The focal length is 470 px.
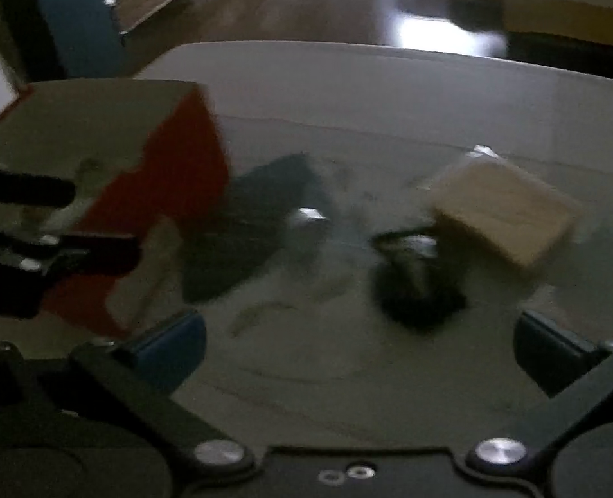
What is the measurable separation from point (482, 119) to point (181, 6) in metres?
2.996

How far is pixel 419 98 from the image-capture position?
19.61 inches

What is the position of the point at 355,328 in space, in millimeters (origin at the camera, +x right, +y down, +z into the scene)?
(34, 57, 338)

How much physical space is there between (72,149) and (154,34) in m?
2.443

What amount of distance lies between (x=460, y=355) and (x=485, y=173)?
157mm

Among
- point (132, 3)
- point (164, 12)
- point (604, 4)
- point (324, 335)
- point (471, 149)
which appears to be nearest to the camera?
point (324, 335)

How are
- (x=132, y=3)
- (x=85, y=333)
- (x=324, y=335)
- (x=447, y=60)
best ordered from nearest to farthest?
(x=324, y=335) < (x=85, y=333) < (x=447, y=60) < (x=132, y=3)

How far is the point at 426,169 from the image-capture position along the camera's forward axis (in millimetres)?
426

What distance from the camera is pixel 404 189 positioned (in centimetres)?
41.5

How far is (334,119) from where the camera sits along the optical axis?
499 mm

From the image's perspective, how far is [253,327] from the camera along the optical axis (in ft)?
1.164

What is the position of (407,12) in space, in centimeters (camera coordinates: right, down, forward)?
(53.0, -128.0, 233.3)

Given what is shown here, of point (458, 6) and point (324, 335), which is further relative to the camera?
point (458, 6)

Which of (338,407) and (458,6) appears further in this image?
(458,6)

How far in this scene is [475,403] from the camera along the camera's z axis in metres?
0.283

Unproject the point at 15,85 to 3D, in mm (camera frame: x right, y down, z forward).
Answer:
(-1473, -758, 1965)

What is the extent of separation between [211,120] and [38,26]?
211.5 cm

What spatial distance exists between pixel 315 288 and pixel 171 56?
506mm

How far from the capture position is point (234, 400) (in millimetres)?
319

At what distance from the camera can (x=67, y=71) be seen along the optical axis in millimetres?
2057

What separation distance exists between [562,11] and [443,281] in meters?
1.721

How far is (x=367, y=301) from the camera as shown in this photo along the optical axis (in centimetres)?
35.1

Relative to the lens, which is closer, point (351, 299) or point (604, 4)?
point (351, 299)
